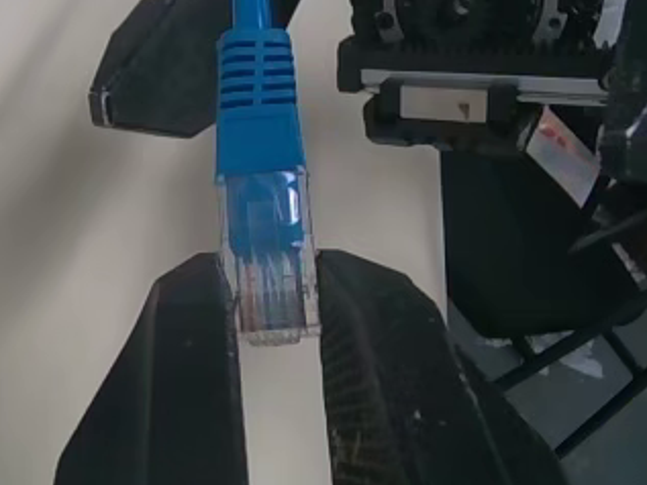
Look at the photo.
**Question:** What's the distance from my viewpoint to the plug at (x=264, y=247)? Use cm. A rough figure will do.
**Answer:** Somewhere near 10 centimeters.

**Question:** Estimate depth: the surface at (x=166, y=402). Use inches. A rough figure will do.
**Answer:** Its depth is about 3 inches.

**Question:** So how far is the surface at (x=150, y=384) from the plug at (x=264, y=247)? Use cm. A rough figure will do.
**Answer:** Estimated: 3 centimeters.

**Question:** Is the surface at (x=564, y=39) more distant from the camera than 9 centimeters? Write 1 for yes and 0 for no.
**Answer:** 1

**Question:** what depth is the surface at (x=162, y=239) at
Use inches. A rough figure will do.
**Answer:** Somewhere near 9 inches.

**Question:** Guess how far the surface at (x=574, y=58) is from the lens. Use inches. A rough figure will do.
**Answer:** The camera is 7 inches from the surface at (x=574, y=58).

